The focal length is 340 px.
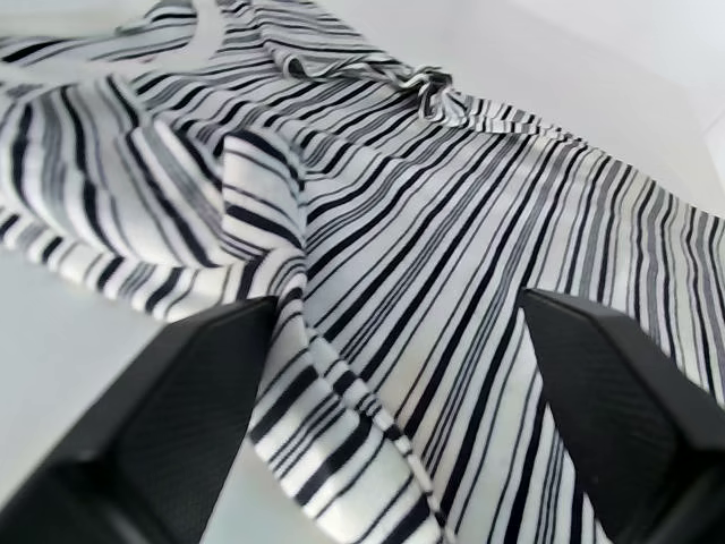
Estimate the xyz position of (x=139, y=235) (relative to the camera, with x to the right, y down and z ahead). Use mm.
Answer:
(-89, -21, 129)

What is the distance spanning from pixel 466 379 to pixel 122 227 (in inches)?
5.82

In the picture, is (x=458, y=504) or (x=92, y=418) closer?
(x=92, y=418)

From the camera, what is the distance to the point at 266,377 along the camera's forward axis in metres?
0.09

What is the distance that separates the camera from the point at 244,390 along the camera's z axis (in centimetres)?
8.0

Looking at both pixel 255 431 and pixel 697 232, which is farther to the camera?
pixel 697 232

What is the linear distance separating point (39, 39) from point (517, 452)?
0.34 metres

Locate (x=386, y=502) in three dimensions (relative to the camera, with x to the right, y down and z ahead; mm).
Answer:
(3, 56, 91)

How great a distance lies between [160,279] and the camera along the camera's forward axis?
0.12 metres

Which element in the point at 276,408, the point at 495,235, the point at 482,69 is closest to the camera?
the point at 276,408

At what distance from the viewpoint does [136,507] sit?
0.05 metres

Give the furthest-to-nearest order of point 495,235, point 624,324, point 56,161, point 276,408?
point 495,235, point 56,161, point 276,408, point 624,324

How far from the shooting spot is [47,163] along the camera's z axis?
0.13 metres

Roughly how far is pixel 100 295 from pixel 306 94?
197 millimetres

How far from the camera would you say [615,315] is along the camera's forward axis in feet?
0.23

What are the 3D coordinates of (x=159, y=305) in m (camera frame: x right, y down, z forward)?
(-0.076, 0.005, 0.121)

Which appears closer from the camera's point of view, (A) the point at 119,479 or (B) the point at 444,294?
(A) the point at 119,479

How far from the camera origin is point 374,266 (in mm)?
170

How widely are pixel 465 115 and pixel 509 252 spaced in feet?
0.51

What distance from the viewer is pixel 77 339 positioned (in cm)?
11.1

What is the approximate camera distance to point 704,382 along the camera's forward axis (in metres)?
0.18

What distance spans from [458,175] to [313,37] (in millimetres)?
189

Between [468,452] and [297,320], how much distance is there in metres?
0.08
